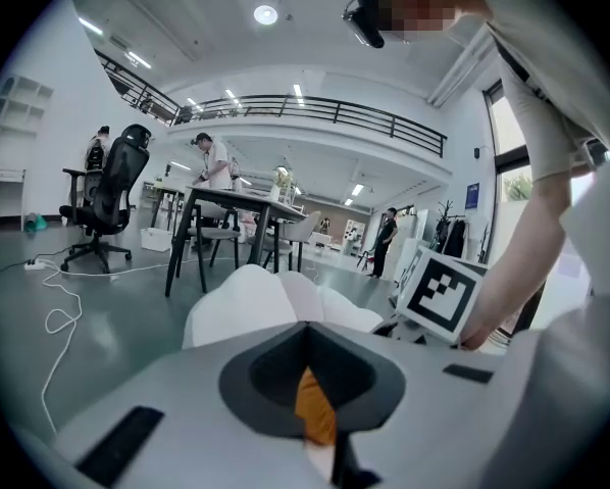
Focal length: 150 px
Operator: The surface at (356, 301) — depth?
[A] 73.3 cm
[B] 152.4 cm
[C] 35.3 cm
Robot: B
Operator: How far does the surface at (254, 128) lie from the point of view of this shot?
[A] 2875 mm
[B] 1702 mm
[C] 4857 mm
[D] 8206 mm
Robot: A
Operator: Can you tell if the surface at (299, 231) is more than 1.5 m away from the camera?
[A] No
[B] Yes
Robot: A
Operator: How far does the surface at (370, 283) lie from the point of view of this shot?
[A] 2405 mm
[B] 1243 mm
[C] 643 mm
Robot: A
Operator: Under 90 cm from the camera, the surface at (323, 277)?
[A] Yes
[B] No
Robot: B
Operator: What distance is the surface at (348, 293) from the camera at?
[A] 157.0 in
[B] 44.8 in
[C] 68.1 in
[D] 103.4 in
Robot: C
